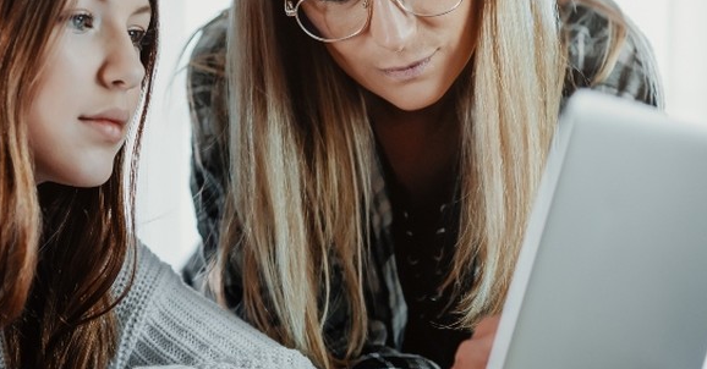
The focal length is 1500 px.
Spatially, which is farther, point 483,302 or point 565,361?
point 483,302

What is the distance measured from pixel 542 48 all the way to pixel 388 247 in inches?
10.9

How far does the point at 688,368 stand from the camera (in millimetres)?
1068

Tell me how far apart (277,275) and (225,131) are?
7.5 inches

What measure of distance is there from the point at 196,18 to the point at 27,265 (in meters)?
2.82

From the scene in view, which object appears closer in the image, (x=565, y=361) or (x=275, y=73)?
(x=565, y=361)

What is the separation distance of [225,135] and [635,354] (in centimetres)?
82

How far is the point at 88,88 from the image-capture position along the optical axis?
1.26 metres

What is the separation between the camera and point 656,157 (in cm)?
88

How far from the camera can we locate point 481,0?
160cm

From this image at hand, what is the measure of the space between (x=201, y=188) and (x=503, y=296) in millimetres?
378

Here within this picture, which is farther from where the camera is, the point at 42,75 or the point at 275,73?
the point at 275,73

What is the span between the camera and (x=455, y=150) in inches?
66.1

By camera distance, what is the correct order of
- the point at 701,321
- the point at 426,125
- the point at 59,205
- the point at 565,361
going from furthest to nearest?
the point at 426,125 > the point at 59,205 > the point at 701,321 > the point at 565,361

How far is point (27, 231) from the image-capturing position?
1173mm

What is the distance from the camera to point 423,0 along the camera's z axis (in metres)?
1.56

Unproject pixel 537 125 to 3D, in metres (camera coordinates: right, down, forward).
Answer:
(0.20, -0.06, 1.63)

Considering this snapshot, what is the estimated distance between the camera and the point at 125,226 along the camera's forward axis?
140 centimetres

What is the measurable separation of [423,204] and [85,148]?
54cm

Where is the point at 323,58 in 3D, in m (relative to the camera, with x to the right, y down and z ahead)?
(-0.03, -0.14, 1.66)

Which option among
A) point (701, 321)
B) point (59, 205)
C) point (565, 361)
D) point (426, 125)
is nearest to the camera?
point (565, 361)

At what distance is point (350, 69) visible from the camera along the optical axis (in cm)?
163

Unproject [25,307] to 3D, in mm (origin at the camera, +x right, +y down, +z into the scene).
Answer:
(-296, 111, 1334)
